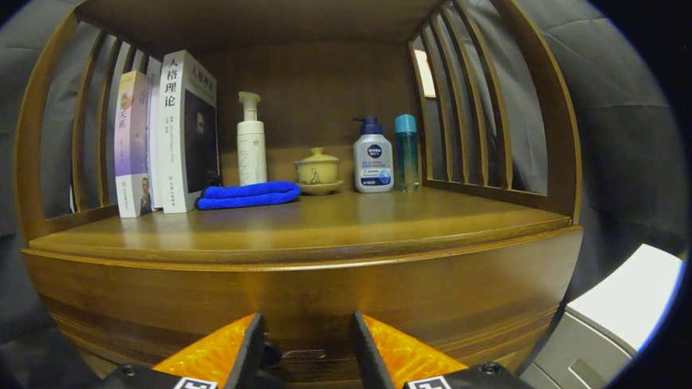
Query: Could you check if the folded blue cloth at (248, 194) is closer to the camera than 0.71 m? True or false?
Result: True.
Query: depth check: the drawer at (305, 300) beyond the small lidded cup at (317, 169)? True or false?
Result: False.
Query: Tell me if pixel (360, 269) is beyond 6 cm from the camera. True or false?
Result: True.
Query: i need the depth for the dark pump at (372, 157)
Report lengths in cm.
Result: Around 39.9 cm.
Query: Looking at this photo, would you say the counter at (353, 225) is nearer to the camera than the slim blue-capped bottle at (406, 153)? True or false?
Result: True.
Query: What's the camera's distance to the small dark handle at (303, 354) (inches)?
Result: Around 5.2 in.
